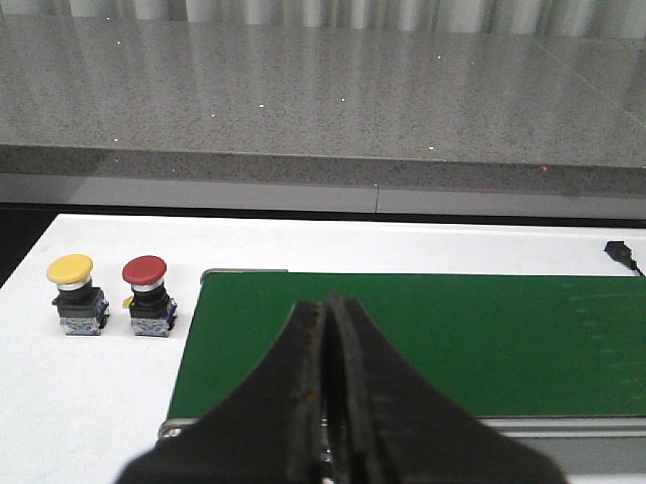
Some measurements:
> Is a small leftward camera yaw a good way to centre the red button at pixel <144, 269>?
yes
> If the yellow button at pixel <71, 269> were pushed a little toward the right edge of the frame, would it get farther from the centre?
no
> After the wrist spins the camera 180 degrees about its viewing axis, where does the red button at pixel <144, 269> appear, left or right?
right
